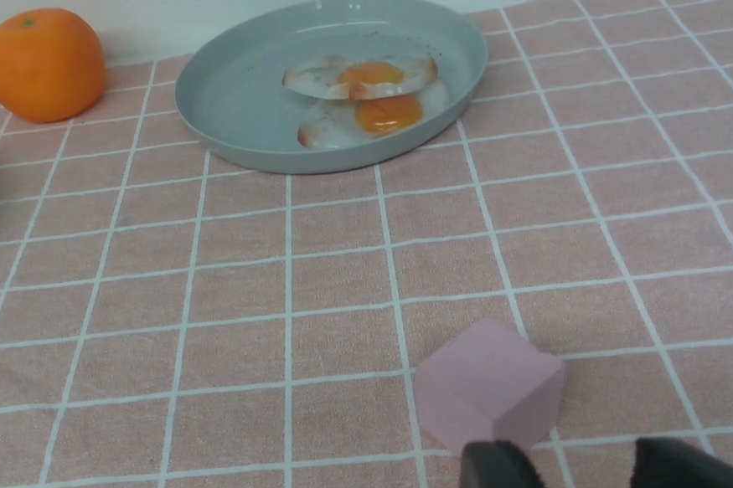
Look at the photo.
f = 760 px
gripper aperture needed for the pink cube at 487,379?
A. 1 in
B. 3 in
C. 2 in
D. 4 in
Answer:
C
